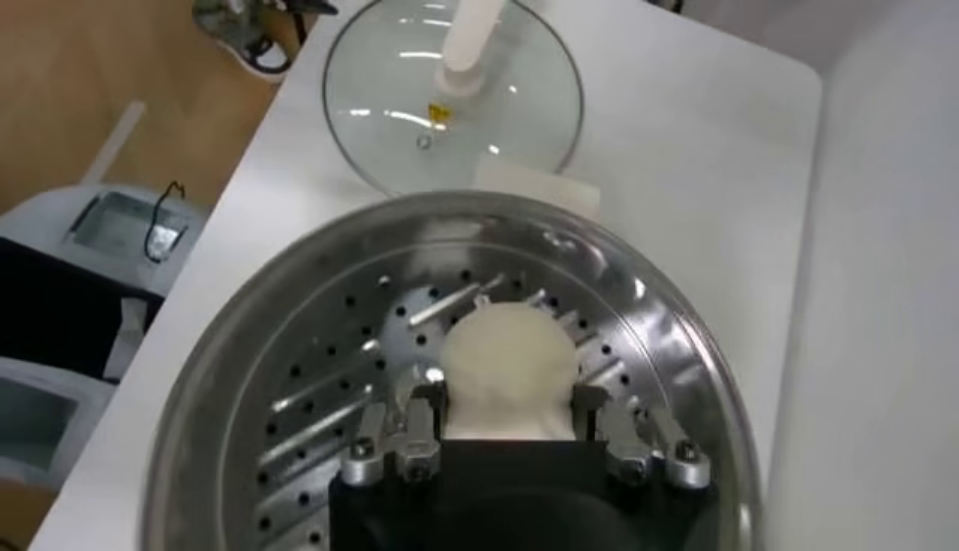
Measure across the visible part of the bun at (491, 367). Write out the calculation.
Real size ~ 6.5 cm
Opposite edges: (442, 367), (579, 367)
Size in the image = 579 - 442 = 137 px
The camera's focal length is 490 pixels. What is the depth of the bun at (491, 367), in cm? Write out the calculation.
Depth = focal length * real size / size in the image = 490 * 6.5 / 137 = 23.2 cm
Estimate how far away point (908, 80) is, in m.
0.473
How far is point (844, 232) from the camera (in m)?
0.491
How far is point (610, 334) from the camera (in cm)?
32.7
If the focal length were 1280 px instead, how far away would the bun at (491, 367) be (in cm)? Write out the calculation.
Depth = focal length * real size / size in the image = 1280 * 6.5 / 137 = 60.7 cm
